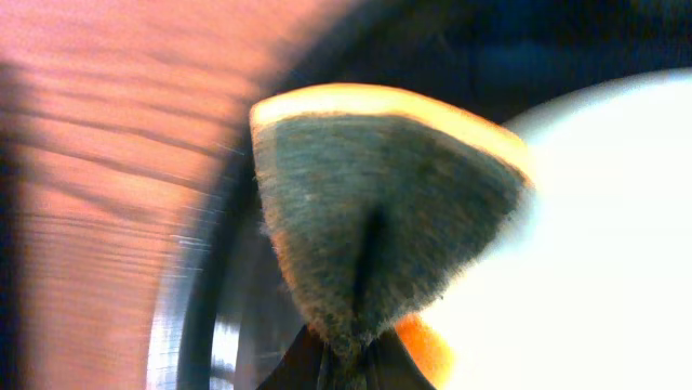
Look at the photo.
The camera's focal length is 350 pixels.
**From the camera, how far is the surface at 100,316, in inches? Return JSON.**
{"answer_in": 6.1}

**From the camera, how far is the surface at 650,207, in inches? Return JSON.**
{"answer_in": 4.6}

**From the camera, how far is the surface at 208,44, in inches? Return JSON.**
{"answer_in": 5.7}

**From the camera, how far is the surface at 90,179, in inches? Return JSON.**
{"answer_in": 6.1}

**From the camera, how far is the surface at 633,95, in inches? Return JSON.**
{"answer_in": 4.6}

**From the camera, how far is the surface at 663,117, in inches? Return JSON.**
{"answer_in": 4.5}

